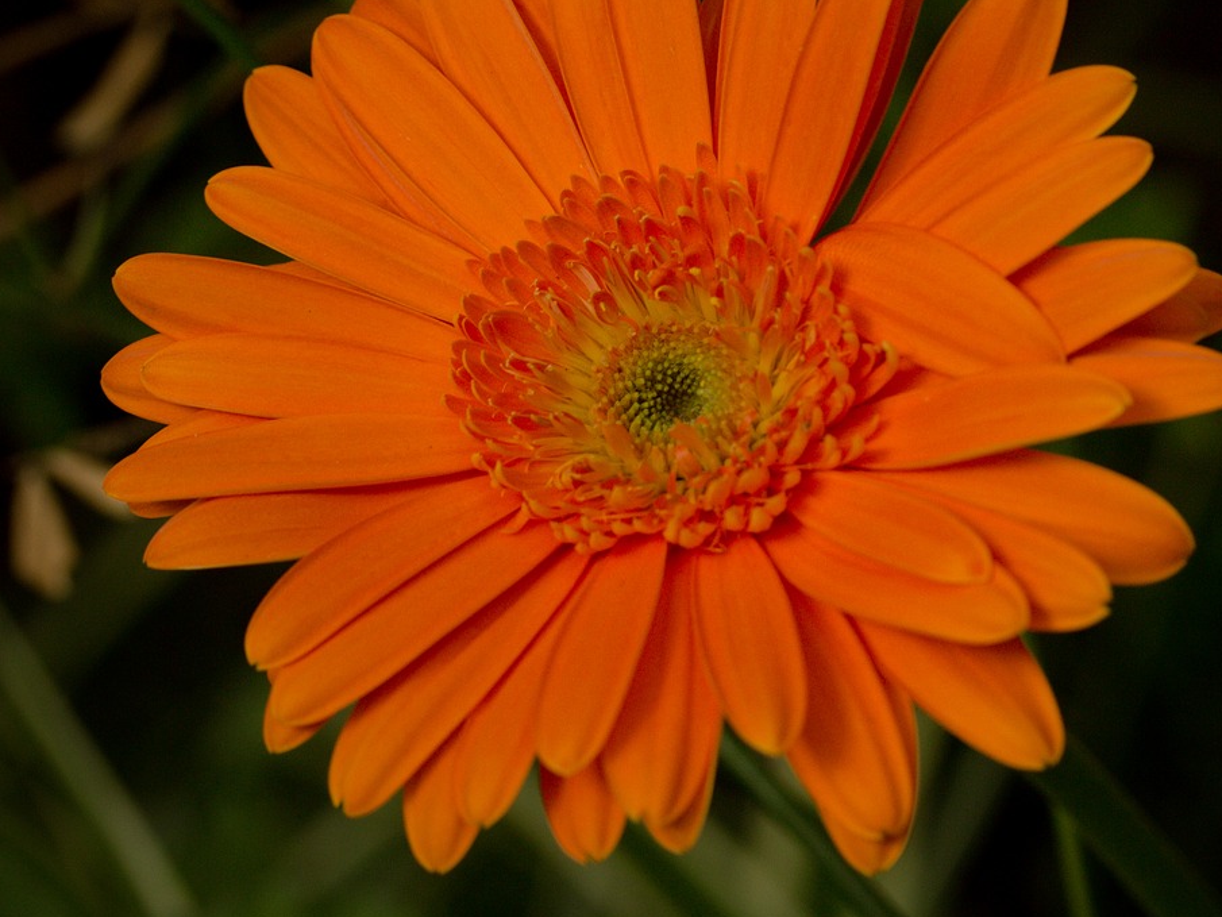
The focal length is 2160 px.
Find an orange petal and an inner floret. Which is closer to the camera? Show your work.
Orange petal: at (295, 457), depth ≈ 17.4 cm
Inner floret: at (659, 363), depth ≈ 20.5 cm
Depths: 17.4 < 20.5
Closer: orange petal
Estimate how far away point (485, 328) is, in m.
0.189
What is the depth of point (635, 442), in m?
0.201
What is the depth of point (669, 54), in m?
0.179
